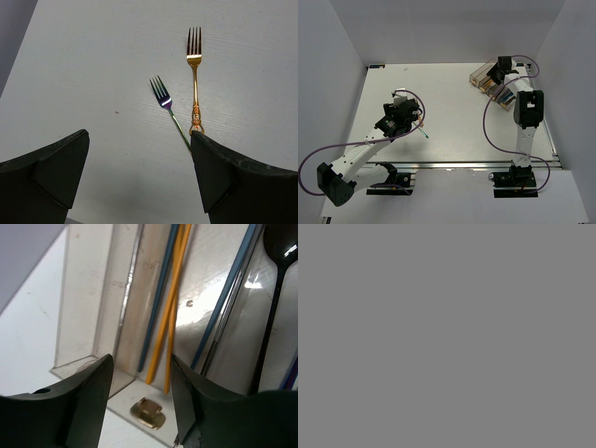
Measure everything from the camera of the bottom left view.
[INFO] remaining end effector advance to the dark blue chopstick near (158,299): 79 mm
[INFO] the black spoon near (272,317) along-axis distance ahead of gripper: 33 mm
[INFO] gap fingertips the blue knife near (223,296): 97 mm
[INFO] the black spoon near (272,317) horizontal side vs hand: Right
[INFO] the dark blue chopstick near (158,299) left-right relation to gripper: Right
